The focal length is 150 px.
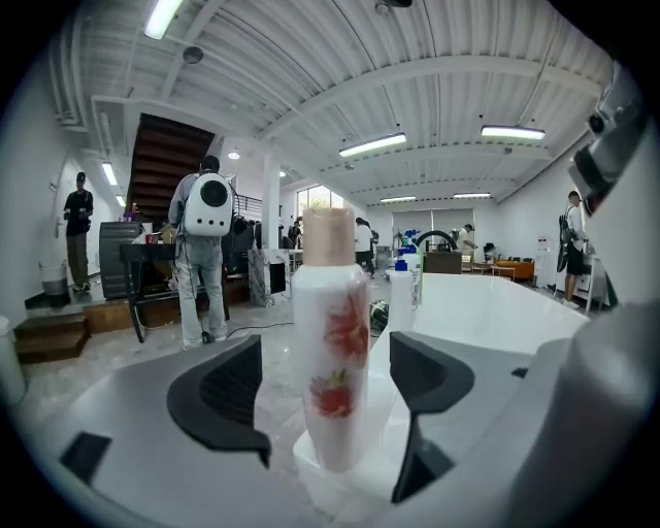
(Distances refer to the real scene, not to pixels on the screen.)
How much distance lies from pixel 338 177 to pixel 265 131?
2.424 m

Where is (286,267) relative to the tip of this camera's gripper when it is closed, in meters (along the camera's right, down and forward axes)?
(-0.685, 0.024, 2.207)

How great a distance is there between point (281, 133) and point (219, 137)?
106.4 cm

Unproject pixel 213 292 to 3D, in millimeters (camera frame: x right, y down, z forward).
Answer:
(-1008, 259, 1152)

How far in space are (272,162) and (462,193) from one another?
5.284m

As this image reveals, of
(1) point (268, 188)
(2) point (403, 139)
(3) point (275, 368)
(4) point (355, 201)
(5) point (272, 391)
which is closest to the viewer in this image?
(5) point (272, 391)

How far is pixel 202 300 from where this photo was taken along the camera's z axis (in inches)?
68.03

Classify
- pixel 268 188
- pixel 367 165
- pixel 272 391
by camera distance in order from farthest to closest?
pixel 367 165 > pixel 268 188 > pixel 272 391

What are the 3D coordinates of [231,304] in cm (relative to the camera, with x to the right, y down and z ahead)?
(-148.4, 63.4, 206.3)

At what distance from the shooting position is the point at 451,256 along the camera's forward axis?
1.713 m

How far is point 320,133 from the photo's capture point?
223.7 cm

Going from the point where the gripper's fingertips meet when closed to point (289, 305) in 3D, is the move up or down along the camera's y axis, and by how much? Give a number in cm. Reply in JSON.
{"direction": "down", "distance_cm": 57.7}

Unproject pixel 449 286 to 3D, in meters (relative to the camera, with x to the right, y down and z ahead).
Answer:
(0.823, 0.165, 0.925)

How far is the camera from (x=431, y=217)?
4.832 metres

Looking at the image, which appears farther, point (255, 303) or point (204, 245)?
point (255, 303)

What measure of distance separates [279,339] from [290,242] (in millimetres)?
2505

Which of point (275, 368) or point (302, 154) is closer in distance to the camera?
point (275, 368)

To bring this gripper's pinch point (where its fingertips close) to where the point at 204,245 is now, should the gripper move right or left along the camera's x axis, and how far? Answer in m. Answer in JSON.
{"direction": "left", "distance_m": 0.951}

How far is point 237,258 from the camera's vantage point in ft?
7.525

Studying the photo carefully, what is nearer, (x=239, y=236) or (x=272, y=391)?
(x=272, y=391)

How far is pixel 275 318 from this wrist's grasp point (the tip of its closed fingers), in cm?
188.4

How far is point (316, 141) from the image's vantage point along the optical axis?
252.6cm

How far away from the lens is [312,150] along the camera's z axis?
9.155ft

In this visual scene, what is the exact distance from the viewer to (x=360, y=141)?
2506mm

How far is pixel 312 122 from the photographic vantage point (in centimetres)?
199.5

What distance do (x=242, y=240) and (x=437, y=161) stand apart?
14.624 feet

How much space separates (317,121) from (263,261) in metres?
2.357
